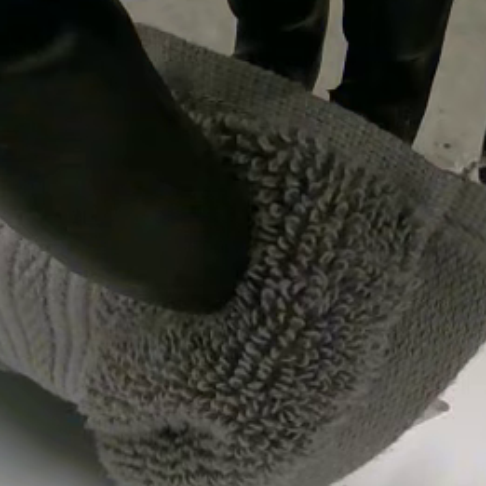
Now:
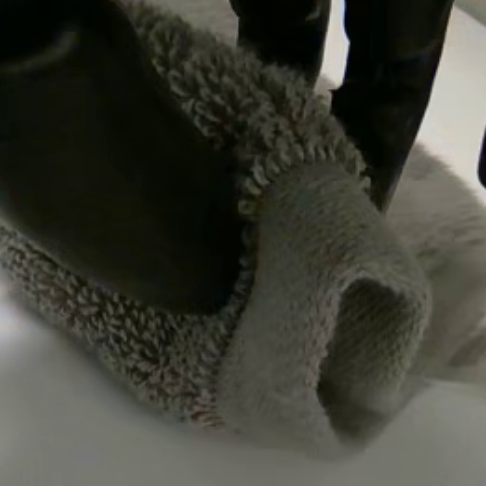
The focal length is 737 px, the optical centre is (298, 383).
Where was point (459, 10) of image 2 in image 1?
hidden
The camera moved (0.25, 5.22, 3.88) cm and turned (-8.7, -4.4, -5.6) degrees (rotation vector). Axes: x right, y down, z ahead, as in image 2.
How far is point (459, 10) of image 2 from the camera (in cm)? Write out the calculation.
Same point in image 1: hidden, so can't triangulate
Depth by eye ≈ 58.7 cm
